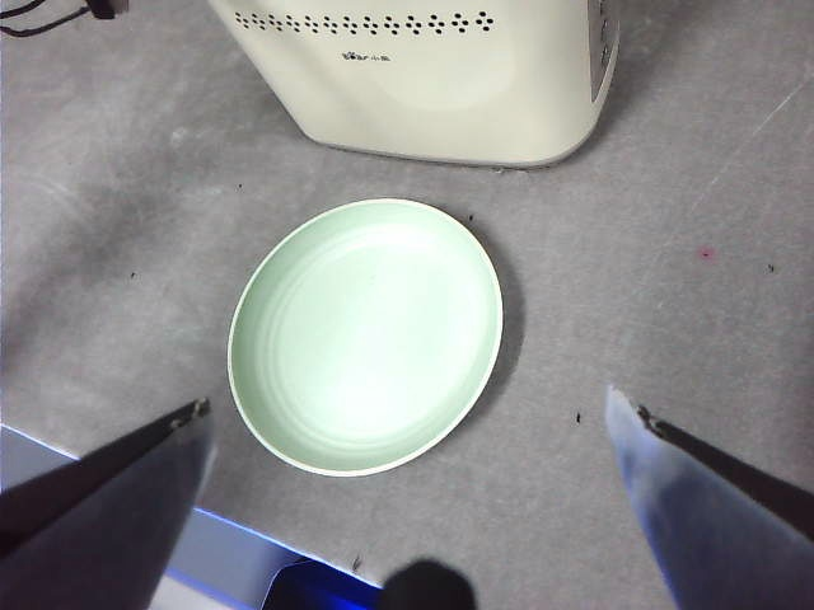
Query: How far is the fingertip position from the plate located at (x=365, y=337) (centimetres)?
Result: 27.9 centimetres.
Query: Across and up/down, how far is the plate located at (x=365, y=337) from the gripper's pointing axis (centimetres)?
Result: Left 3.6 centimetres and down 9.9 centimetres.
